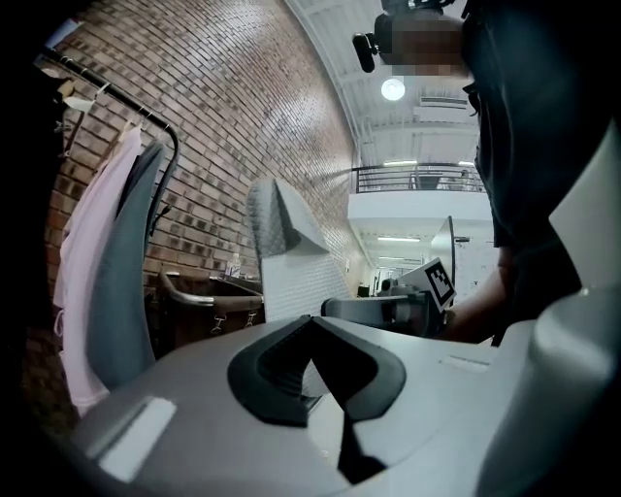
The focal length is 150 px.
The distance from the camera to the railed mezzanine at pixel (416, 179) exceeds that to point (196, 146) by 2.26 m.
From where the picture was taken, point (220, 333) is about 0.32 m away.
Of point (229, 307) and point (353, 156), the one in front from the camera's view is point (229, 307).
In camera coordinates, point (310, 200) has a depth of 1.67 m.
